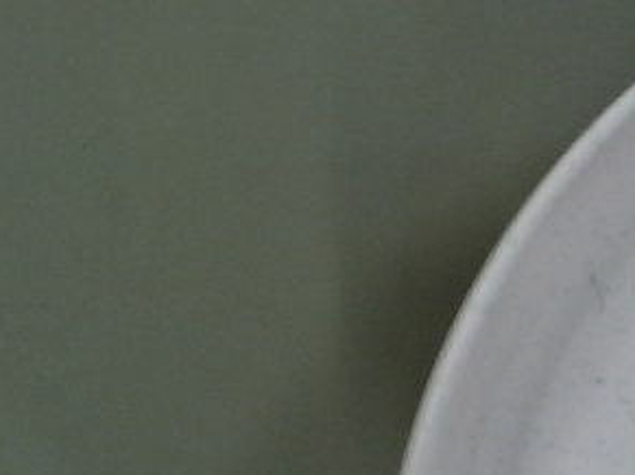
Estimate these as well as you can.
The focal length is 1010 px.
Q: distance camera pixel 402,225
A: 18.6cm.
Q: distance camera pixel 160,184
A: 17.8cm.
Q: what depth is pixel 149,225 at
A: 17.9cm.
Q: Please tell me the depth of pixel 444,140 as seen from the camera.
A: 18.6cm.
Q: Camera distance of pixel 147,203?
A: 17.8cm.
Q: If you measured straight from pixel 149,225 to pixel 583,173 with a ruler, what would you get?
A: 7.4cm.
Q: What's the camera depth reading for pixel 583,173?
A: 16.4cm.
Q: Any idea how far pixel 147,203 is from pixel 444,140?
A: 5.5cm.
